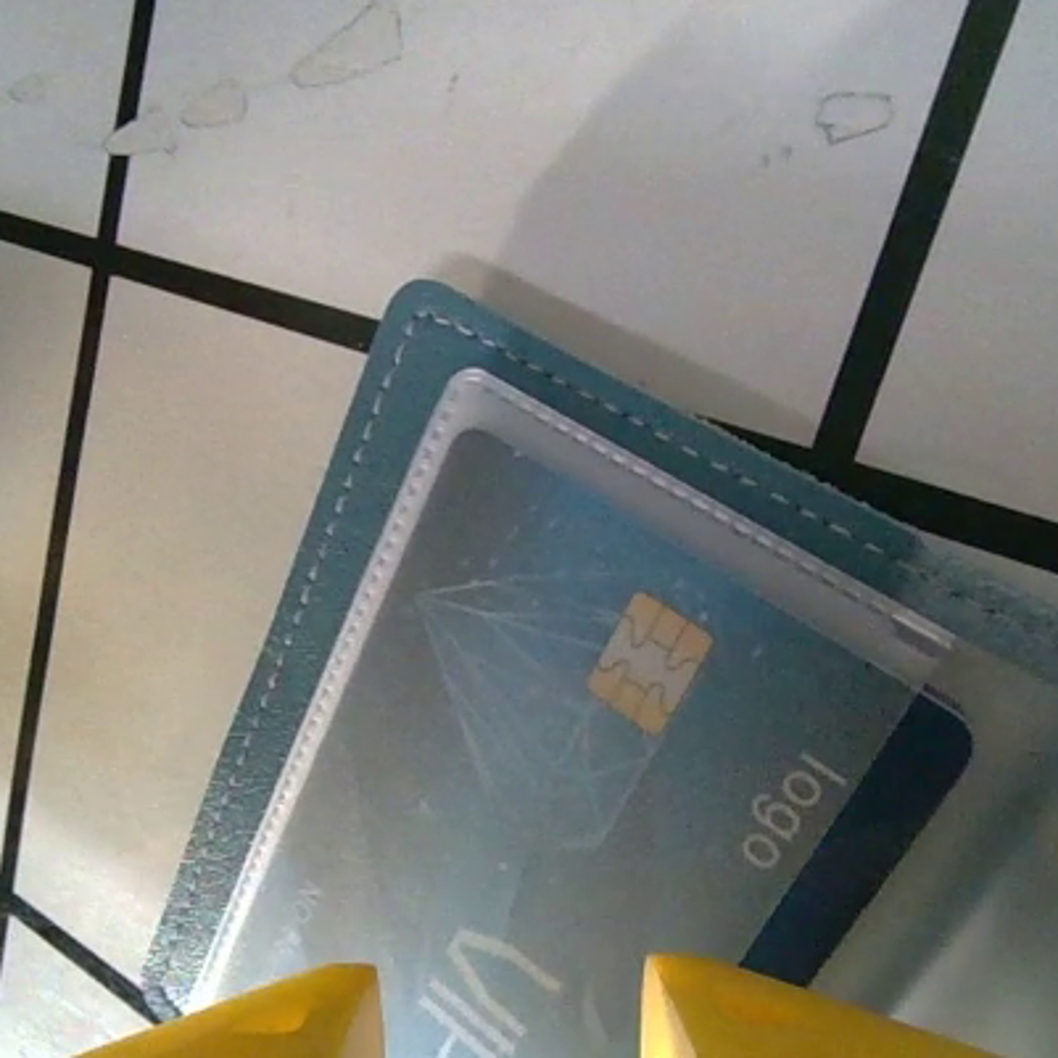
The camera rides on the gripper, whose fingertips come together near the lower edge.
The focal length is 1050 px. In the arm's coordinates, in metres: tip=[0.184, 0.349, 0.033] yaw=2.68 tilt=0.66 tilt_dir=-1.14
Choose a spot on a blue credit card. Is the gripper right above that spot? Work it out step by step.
Blue credit card: at (587, 758)
Where the gripper would land: (569, 969)
Offset right in the picture ≈ 0.002 m
Offset up in the picture ≈ 0.022 m
Picture right, in the arm's axes = (cos(yaw), sin(yaw)) = (cos(2.68), sin(2.68)) = (-0.895, 0.445)
Picture up, in the arm's axes = (-sin(yaw), cos(yaw)) = (-0.445, -0.895)
Move = offset right × picture right + offset up × picture up = 0.002 × (-0.895, 0.445) + 0.022 × (-0.445, -0.895) = (-0.012, -0.019) m
Target = tip + move = (0.184, 0.349) + (-0.012, -0.019) = (0.172, 0.330) m
Distance to move = √((-0.012)² + (-0.019)²) = 0.022 m
Lined up (within 0.02 m)? 0.022 ≥ 0.02, so no
